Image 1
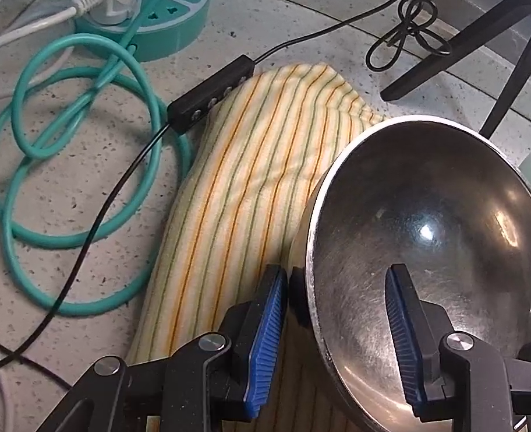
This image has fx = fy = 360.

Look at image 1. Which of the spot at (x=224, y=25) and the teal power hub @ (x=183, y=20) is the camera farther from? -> the spot at (x=224, y=25)
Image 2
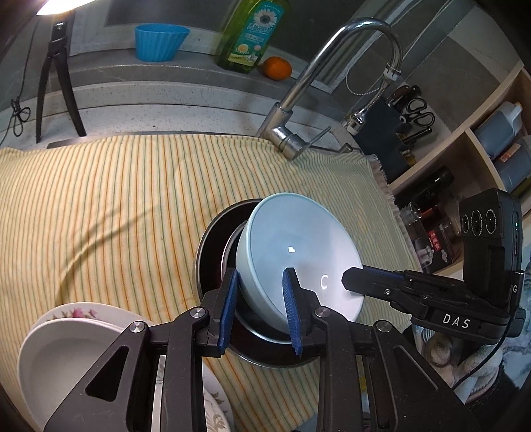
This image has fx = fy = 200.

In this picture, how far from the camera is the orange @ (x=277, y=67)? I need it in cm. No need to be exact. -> The camera is 38 cm from the orange @ (x=277, y=67).
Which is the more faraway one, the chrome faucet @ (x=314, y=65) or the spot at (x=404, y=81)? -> The spot at (x=404, y=81) is farther.
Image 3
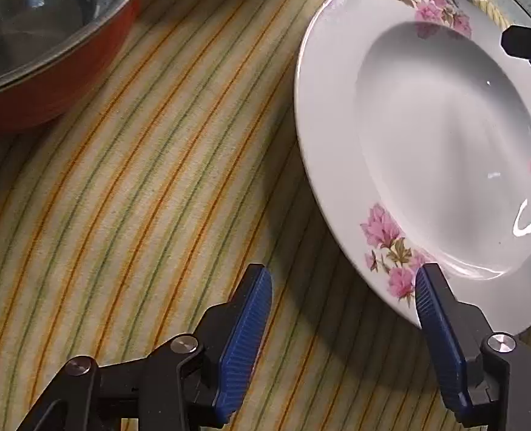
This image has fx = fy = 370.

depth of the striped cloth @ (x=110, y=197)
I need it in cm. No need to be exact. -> Close to 13 cm.
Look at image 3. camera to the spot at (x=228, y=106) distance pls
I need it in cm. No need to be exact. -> It's about 15 cm away.
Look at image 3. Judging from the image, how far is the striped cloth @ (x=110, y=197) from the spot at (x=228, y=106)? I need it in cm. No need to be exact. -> Around 6 cm, point to point.
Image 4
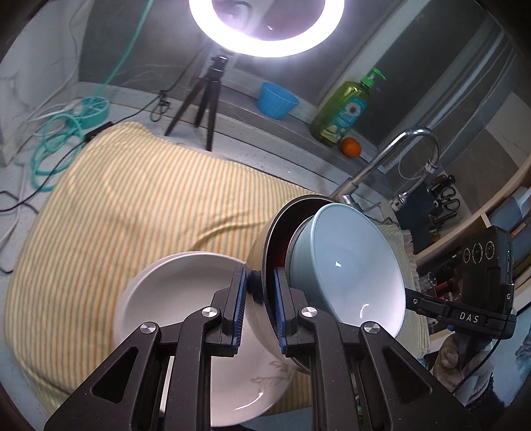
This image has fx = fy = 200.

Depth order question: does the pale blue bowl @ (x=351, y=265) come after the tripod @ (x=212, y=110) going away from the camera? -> No
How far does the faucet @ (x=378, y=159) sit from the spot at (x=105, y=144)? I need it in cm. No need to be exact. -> Close to 55 cm.
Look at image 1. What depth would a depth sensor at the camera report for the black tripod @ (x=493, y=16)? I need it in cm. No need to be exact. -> About 19 cm.
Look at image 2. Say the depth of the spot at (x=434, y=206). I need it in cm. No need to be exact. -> Estimated at 48 cm.
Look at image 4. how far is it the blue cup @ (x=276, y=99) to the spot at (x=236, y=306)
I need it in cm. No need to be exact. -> Close to 48 cm.
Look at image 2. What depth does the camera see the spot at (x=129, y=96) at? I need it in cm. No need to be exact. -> Looks like 27 cm.
